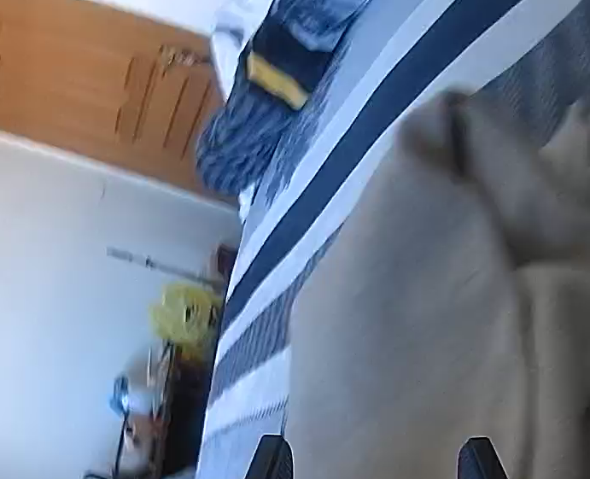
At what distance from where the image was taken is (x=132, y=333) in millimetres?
2364

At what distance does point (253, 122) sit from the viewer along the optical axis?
1.140 m

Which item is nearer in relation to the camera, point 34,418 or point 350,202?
point 350,202

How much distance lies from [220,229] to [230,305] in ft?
5.893

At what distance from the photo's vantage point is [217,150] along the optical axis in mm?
1228

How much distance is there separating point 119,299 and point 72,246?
1.245 feet

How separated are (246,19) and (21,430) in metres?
1.857

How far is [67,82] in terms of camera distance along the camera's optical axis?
2.313m

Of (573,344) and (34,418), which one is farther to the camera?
(34,418)

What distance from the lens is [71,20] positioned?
2.031m

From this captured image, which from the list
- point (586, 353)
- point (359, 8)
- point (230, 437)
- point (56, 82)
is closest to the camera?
point (586, 353)

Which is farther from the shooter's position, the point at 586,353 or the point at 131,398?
the point at 131,398

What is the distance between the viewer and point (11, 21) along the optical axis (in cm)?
202.1

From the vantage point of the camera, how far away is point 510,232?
0.680 feet

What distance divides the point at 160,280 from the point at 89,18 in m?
1.299

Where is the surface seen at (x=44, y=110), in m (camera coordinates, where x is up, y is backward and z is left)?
(0.692, -2.455, 1.302)

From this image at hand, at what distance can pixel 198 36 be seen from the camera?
208.1 centimetres

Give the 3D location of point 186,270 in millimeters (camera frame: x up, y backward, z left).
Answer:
(-147, -2650, 555)

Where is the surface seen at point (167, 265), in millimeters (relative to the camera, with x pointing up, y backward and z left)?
(-120, -2570, 635)

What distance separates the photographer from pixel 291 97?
1067mm

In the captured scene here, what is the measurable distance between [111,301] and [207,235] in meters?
0.653

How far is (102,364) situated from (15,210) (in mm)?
936

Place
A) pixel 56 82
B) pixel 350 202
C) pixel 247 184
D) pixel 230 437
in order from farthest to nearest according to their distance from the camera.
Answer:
1. pixel 56 82
2. pixel 247 184
3. pixel 230 437
4. pixel 350 202
